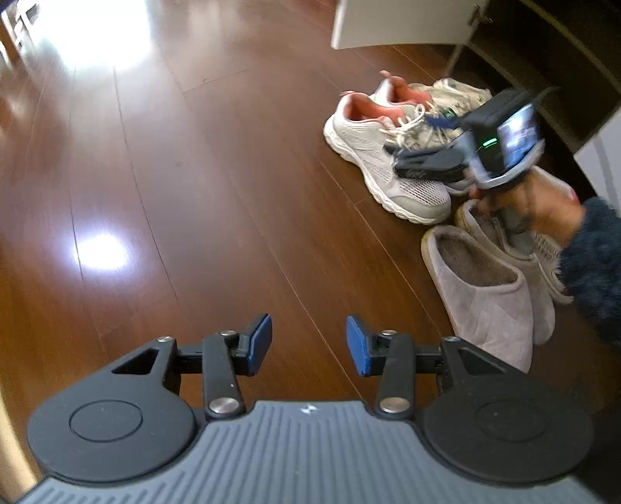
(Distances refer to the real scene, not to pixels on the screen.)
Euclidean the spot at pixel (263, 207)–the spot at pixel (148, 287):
20.4 centimetres
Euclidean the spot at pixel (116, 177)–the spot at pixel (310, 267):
37.3 centimetres
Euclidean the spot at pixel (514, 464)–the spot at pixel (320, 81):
65.0 centimetres
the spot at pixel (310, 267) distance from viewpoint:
39.3 centimetres
